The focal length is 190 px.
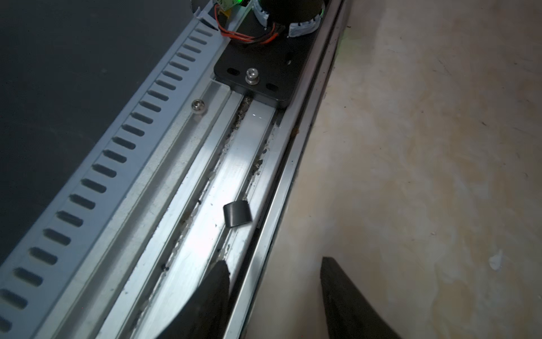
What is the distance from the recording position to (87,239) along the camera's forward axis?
12.0cm

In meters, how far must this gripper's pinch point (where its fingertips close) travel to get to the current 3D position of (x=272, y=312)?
0.039

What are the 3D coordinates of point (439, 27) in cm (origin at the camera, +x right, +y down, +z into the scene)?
(19.7, -15.3, 22.2)

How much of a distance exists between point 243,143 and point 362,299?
11.9 centimetres

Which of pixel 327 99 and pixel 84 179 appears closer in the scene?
pixel 84 179

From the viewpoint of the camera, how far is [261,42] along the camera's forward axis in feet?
0.558

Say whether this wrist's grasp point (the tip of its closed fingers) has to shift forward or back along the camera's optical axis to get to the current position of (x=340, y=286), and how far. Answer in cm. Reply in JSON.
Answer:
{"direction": "back", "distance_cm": 2.1}

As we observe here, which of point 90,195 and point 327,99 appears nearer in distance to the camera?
point 90,195

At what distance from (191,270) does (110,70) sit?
171mm

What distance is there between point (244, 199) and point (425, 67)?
0.739 feet

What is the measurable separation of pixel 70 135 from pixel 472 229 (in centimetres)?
31.3

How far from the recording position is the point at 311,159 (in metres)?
0.153

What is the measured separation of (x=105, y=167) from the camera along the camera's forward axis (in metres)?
0.136

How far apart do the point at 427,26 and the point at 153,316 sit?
0.360m

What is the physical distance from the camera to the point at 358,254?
5.21 inches

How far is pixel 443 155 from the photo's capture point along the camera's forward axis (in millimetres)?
165

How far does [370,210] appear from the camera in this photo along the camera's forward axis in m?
0.143

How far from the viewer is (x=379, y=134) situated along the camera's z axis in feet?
0.546

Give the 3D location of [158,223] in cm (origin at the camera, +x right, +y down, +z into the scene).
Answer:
(-7.7, 3.5, 12.7)

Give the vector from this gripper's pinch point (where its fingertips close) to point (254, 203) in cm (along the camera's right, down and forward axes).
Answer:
(-1.4, -2.6, 4.3)

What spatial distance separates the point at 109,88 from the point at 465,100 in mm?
329

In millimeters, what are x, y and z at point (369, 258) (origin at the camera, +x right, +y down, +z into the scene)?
(67, 59, 132)

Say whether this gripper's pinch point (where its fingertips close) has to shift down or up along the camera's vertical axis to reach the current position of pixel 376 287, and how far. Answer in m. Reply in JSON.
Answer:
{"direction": "down", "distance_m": 0.024}

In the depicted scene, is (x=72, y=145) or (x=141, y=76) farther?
(x=141, y=76)

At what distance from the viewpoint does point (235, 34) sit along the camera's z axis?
168 millimetres
